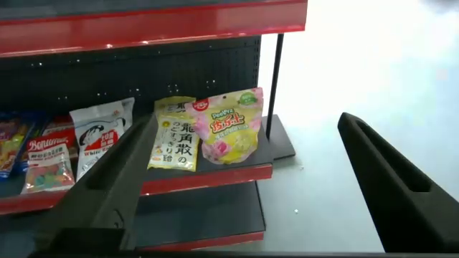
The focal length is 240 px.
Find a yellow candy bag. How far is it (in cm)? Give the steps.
Position in the image: (225, 114)
Endpoints: (199, 135), (260, 121)
Apparent span = sqrt((260 - 199)^2 + (135 - 121)^2) = 63 px
Actual span ≈ 15.0 cm
Depth = focal length * actual span / apparent span = 240 * 15.0 / 63 = 57.1 cm
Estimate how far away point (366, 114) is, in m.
1.411
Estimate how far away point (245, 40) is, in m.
0.676
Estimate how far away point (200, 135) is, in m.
0.555
